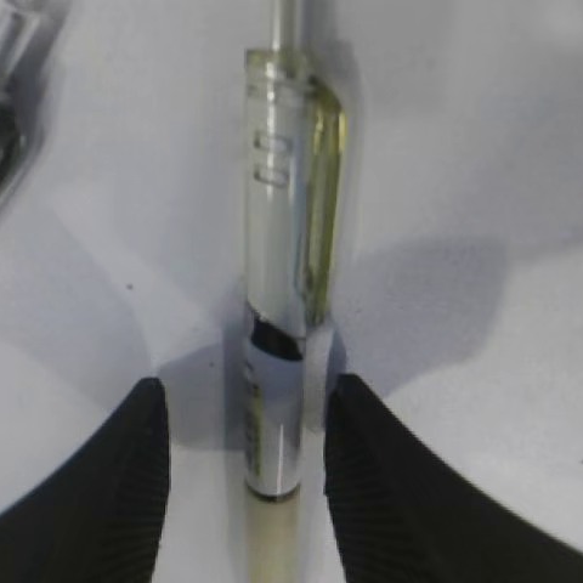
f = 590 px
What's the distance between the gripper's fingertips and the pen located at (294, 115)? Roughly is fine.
About 6 cm.
